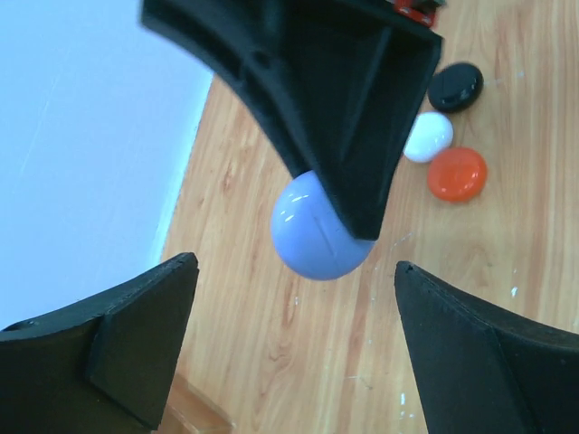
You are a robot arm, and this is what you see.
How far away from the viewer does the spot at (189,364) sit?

Close to 50.0cm.

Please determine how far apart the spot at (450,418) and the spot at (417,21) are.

Roughly 12.6cm in a straight line.

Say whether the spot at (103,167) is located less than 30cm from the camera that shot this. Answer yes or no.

No.

